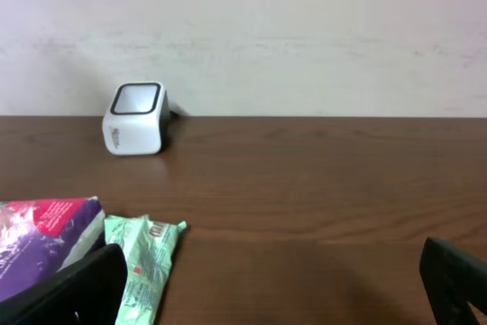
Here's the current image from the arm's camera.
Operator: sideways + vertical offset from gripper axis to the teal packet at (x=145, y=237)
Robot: It's 12 centimeters to the left and 11 centimeters down.
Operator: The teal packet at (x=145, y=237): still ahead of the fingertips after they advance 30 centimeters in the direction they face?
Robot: No
